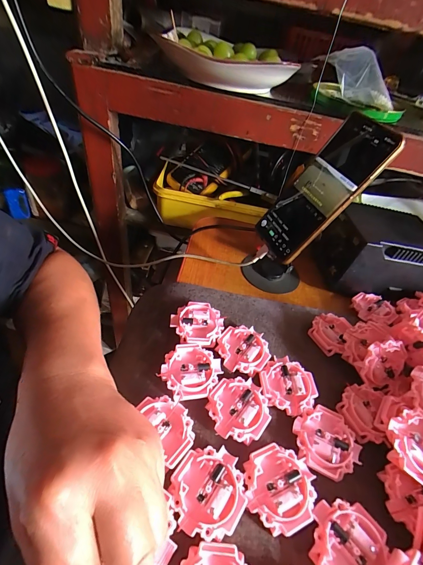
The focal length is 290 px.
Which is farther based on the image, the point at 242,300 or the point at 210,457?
the point at 242,300

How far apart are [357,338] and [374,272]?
0.350 feet

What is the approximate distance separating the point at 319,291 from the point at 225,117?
0.270 meters

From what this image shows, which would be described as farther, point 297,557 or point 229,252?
point 229,252

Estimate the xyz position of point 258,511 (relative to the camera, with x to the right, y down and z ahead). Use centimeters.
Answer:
(3.3, 16.0, 20.1)

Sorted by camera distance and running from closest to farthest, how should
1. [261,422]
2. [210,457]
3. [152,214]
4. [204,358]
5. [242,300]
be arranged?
[210,457]
[261,422]
[204,358]
[242,300]
[152,214]

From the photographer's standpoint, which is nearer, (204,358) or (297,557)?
(297,557)

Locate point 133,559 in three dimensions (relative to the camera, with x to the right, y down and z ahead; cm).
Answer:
(-3.5, 12.4, 12.8)

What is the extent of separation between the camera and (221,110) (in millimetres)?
382

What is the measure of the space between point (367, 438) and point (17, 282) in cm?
35.1

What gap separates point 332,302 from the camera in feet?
1.282

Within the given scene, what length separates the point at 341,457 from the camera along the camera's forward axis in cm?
23.3

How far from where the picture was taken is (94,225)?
544mm

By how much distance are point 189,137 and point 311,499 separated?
67.6 cm

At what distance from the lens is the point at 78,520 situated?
127mm

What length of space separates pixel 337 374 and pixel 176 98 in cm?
39.2

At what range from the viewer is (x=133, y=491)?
0.143 meters

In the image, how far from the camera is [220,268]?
39.8 cm

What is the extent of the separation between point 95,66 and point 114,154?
11.0 centimetres

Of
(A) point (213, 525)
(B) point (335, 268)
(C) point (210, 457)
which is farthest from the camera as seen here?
(B) point (335, 268)

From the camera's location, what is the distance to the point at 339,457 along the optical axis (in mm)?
232

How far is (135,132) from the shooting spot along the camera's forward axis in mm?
634

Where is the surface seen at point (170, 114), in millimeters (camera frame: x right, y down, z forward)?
(-55, -227, 386)
